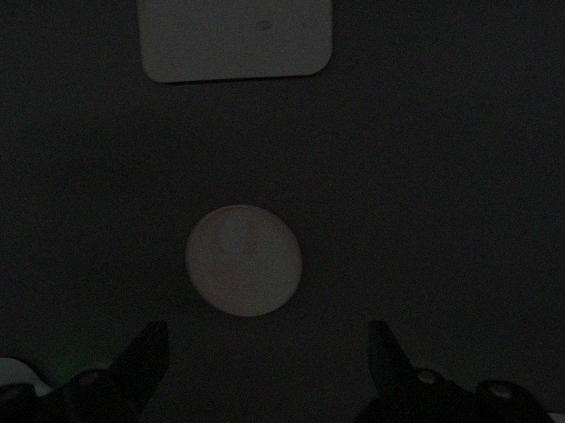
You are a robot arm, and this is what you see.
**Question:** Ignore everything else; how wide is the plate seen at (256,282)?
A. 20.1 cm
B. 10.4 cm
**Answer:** A

